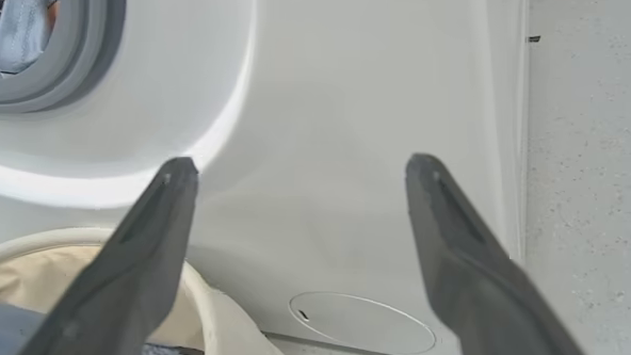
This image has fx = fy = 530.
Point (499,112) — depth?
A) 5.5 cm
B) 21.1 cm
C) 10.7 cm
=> B) 21.1 cm
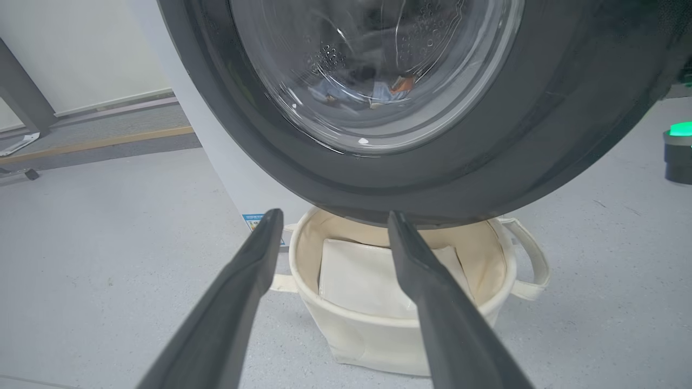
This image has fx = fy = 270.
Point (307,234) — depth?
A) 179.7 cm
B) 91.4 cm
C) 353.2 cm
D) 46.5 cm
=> D) 46.5 cm
